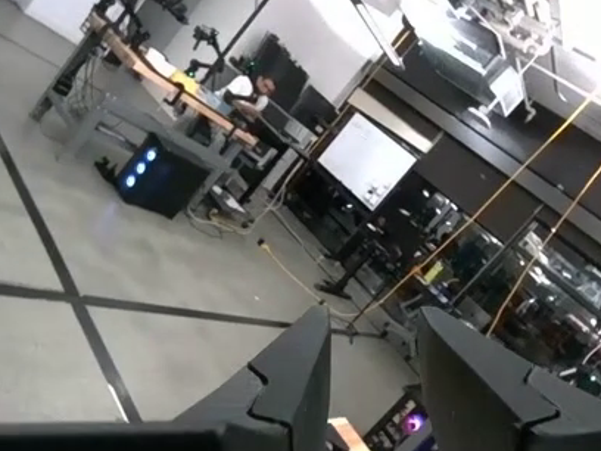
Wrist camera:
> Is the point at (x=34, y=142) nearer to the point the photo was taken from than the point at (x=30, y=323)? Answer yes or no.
No.
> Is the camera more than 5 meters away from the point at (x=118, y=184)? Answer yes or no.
No.
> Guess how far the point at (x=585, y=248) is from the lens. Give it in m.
Roughly 4.33 meters.
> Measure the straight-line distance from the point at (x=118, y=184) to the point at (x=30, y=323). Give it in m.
Roughly 1.70 meters.
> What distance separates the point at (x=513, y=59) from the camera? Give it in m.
Roughly 4.34 meters.
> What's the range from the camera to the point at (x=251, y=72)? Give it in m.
Roughly 3.94 meters.
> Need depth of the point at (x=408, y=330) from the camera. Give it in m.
Roughly 4.76 meters.
